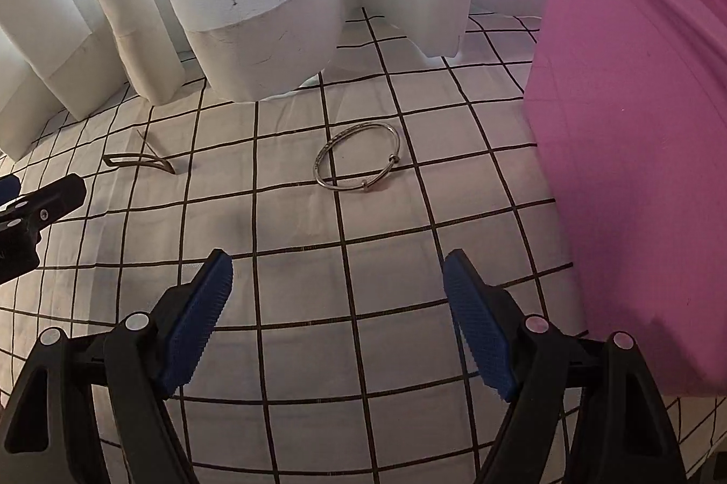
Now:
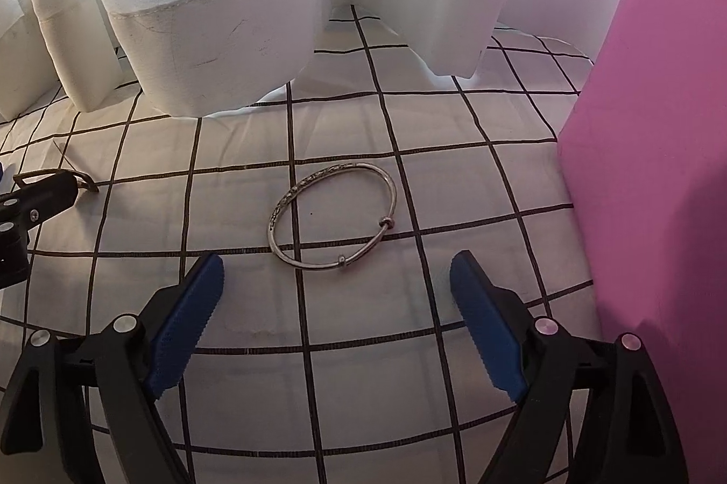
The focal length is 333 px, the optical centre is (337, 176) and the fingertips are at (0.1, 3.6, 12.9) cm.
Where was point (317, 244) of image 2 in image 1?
[348, 176]
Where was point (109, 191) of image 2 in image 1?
[191, 158]
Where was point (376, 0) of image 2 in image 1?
[379, 3]
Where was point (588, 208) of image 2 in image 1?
[548, 148]
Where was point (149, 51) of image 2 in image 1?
[220, 56]
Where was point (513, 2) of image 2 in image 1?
out of view
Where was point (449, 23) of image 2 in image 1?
[431, 19]
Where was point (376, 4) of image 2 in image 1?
[380, 6]
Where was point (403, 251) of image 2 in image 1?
[407, 177]
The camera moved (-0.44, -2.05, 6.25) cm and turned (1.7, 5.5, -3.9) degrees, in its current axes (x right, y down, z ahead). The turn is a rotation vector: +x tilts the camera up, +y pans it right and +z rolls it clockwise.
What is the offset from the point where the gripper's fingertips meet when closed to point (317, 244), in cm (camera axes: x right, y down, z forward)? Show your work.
In image 1: (348, 176)
Lens distortion: small
Corrected for the turn = (348, 176) rotated by (-1.7, -5.5, 3.9) degrees = (316, 186)
Shift in y = 186 - 244 = -58 px
Pixels from centre = 186 - 176 = 10 px
Depth = (focal length * move down - pixels from centre * move ahead) / shift = (333 * (-2.05) - 10 * 6.25) / (-58) = (-682.65 - 62.5) / (-58) = -745.15 / (-58) = 12.8 cm
Right of the camera = (x - centre x) * depth / focal length = (317 - 337) * 12.8 / 333 = -0.8 cm
Down from the camera = (y - centre y) * depth / focal length = (244 - 176) * 12.8 / 333 = 2.6 cm
Offset = (right, down, depth) - fingertips = (-0.8, 2.6, 12.8) - (0.1, 3.6, 12.9) = (-0.9, -1.0, -0.1) cm
Would closing now pinch that exact spot? yes
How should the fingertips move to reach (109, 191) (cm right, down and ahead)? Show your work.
In image 1: (191, 158)
Lens distortion: too large to triangulate
Depth: about 13.3 cm
Right of the camera: about -11.0 cm
Down from the camera: about 0.7 cm
Offset = (right, down, depth) - fingertips = (-11.0, 0.7, 13.3) - (0.1, 3.6, 12.9) = (-11.1, -2.9, 0.4) cm
Would closing now pinch that exact spot? no
